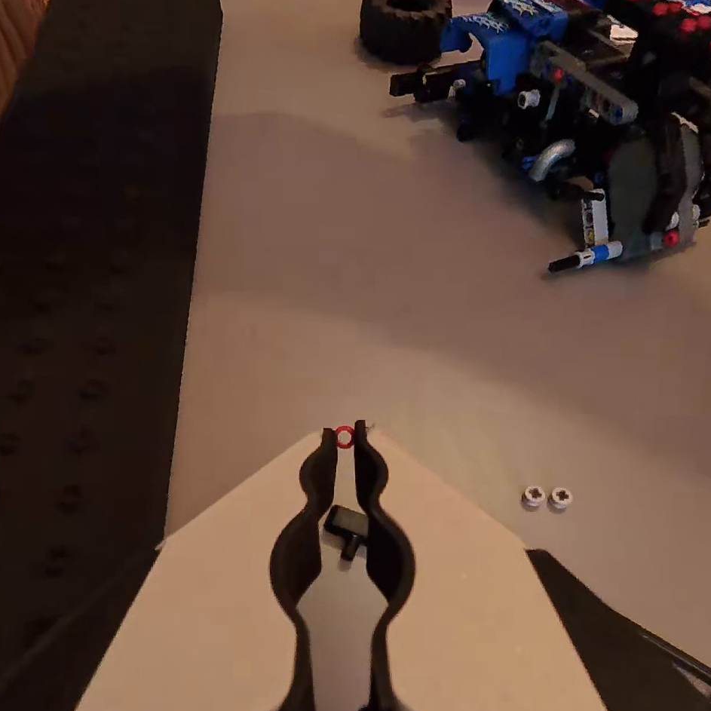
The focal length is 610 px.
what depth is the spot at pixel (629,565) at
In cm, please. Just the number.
19.4
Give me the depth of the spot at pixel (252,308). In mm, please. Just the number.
260
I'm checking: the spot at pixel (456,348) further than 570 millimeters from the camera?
Nope.
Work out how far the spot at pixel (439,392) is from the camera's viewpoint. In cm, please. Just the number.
23.9
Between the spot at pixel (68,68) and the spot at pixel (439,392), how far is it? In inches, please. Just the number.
9.7
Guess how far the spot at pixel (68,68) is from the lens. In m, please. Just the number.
0.332
